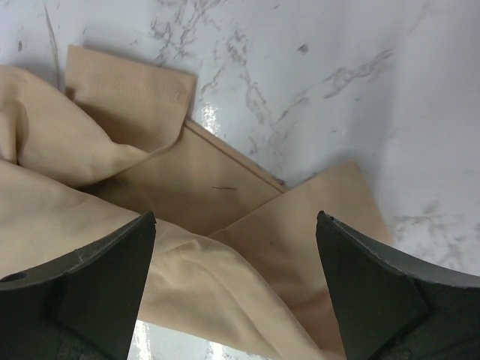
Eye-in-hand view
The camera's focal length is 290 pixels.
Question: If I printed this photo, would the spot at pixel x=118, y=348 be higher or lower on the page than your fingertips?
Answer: lower

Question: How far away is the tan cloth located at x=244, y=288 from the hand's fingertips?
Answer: 4.5 centimeters

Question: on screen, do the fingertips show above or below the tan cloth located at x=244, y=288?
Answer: above

